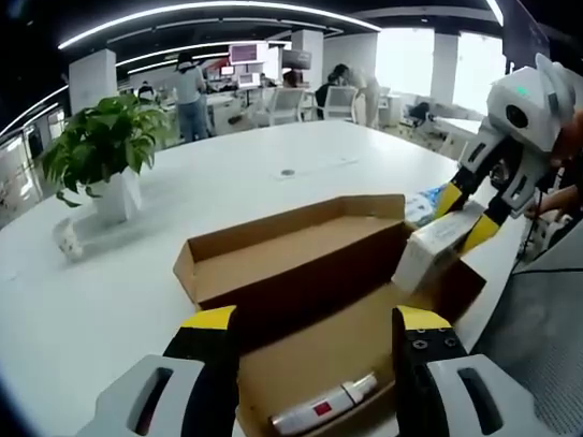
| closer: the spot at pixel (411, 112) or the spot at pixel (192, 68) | spot at pixel (192, 68) |
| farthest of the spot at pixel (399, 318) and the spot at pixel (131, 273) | spot at pixel (131, 273) |
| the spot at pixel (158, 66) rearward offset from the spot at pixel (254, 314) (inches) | 173.7 |
